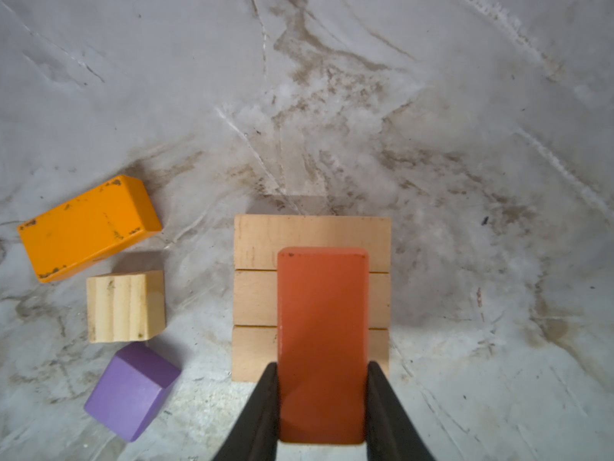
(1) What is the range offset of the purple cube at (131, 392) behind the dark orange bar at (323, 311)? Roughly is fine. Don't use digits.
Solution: Four centimetres.
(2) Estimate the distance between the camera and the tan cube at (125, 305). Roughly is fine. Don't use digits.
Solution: Thirteen centimetres.
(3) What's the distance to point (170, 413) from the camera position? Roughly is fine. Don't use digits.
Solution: Fourteen centimetres.
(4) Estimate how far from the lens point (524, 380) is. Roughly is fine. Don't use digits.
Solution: Thirteen centimetres.
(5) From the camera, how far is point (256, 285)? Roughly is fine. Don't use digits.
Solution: Thirteen centimetres.
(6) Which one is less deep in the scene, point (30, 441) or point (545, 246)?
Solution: Point (545, 246).
